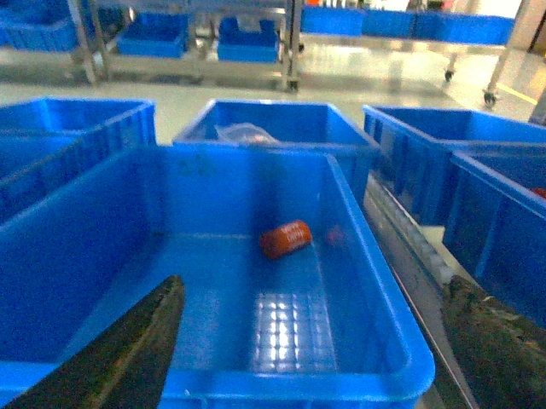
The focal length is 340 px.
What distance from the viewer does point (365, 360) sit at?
0.26 metres

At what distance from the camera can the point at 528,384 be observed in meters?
0.07

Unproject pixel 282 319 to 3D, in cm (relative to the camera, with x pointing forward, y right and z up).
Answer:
(43.8, 0.6, -13.7)

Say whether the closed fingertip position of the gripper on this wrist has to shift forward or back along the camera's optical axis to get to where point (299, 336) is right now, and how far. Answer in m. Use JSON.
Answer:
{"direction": "forward", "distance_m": 0.312}

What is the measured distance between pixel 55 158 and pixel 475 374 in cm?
55.6

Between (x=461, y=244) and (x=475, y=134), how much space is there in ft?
1.85

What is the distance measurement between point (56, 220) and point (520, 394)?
0.40m

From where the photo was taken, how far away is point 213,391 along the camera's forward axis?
0.16 meters

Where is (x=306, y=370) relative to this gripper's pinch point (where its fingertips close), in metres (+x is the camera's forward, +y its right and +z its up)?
(0.272, 0.023, -0.150)

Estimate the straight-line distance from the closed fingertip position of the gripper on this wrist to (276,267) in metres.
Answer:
0.43

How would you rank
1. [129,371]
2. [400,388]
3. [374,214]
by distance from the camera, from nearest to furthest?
[129,371] → [400,388] → [374,214]

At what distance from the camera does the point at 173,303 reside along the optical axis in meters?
0.09

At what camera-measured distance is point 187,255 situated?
552mm

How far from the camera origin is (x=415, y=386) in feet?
0.56

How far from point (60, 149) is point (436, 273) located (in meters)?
0.62

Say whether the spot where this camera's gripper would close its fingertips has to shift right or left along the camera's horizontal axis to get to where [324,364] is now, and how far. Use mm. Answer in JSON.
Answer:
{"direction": "right", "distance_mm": 43}

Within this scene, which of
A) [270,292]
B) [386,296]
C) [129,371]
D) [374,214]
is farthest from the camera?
[374,214]

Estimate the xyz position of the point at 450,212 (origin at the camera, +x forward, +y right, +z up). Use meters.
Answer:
(0.625, 0.316, 0.000)

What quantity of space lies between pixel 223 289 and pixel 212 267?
5.5cm

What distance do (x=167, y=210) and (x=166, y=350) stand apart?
0.52m

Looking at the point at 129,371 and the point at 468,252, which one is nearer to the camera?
the point at 129,371

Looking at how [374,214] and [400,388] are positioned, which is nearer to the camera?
[400,388]

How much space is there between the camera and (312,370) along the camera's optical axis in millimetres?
373

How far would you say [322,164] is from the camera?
545mm

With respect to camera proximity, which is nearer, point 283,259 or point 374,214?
point 283,259

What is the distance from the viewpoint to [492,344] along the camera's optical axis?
79 millimetres

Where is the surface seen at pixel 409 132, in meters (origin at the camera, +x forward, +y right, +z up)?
(0.682, 0.264, 0.161)
